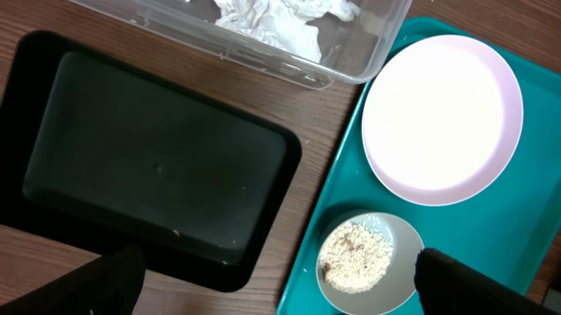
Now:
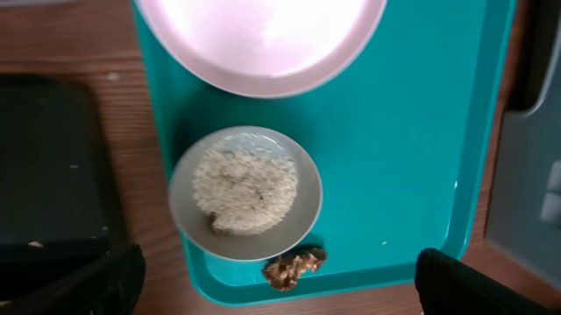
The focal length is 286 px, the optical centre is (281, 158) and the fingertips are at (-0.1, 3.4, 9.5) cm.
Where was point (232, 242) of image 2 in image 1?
[332, 292]
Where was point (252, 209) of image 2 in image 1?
[357, 273]
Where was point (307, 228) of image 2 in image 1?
[388, 310]
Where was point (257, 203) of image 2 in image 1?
[362, 270]
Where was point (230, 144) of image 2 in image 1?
[360, 219]
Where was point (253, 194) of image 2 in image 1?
[362, 262]
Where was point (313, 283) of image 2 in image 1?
out of view
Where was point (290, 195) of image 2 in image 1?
[381, 272]
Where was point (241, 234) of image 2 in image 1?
[338, 289]
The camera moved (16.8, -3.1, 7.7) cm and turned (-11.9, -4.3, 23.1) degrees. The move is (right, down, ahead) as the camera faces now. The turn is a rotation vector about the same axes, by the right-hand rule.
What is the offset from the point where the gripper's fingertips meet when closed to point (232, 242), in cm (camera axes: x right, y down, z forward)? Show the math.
Same point in image 1: (332, 292)
Lens distortion: small
With the camera's turn undone = (332, 292) rotated by (11.9, 4.3, -23.1) degrees = (385, 196)
Parallax in x = 385 - 232 = 153 px
Pixels from centre = 385 - 281 = 104 px
Depth = (focal length * move right - pixels from centre * move ahead) / parallax = (286 * 16.8 - 104 * 7.7) / 153 = (4804.8 - 800.8) / 153 = 4004 / 153 = 26.2 cm
Right of the camera = (x - centre x) * depth / focal length = (232 - 281) * 26.2 / 286 = -4.5 cm
Down from the camera = (y - centre y) * depth / focal length = (242 - 158) * 26.2 / 286 = 7.7 cm
From the fingertips = (right, down, depth) - fingertips = (-4.5, 7.7, 26.2) - (-0.1, 3.4, 9.5) = (-4.4, 4.3, 16.7) cm
Between the fingers? no
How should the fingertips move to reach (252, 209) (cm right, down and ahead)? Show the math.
Same point in image 1: (357, 273)
Lens distortion: small
With the camera's turn undone = (357, 273) rotated by (11.9, 4.3, -23.1) degrees = (403, 171)
Parallax in x = 403 - 252 = 151 px
Pixels from centre = 403 - 281 = 122 px
Depth = (focal length * move right - pixels from centre * move ahead) / parallax = (286 * 16.8 - 122 * 7.7) / 151 = (4804.8 - 939.4) / 151 = 3865.4 / 151 = 25.6 cm
Right of the camera = (x - centre x) * depth / focal length = (252 - 281) * 25.6 / 286 = -2.6 cm
Down from the camera = (y - centre y) * depth / focal length = (209 - 158) * 25.6 / 286 = 4.6 cm
From the fingertips = (right, down, depth) - fingertips = (-2.6, 4.6, 25.6) - (-0.1, 3.4, 9.5) = (-2.5, 1.2, 16.1) cm
Between the fingers? no
